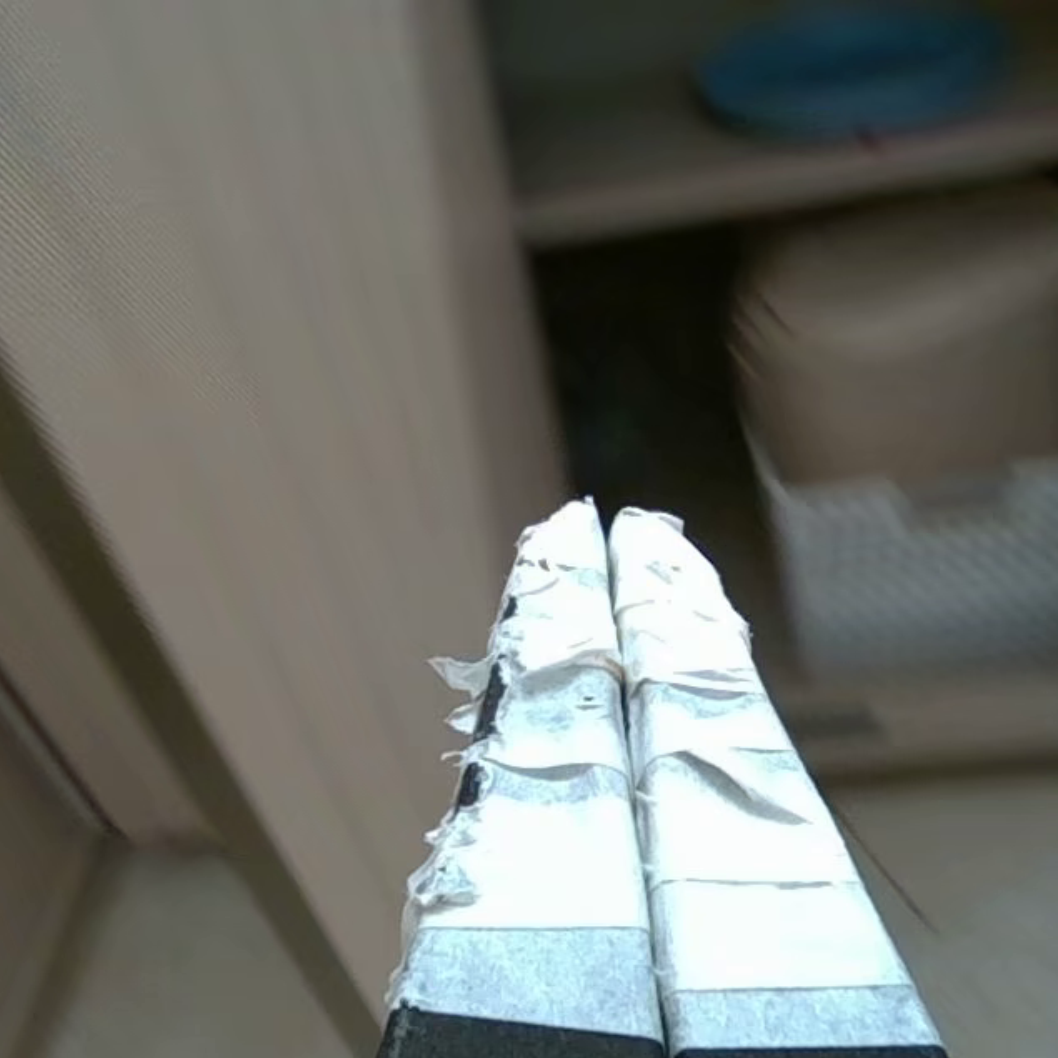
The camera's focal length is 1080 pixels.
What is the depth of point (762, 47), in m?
0.782
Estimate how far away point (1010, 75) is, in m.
0.689
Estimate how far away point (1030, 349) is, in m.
0.724
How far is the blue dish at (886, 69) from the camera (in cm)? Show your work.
Actual size ≈ 19.4 cm
Endpoints: (697, 81), (1003, 62)
Apparent size = √((1003 − 697)² + (81 − 62)²) = 307 px
Distance = focal length × actual size / apparent size = 1080 × 19.4 / 307 = 68.2 cm
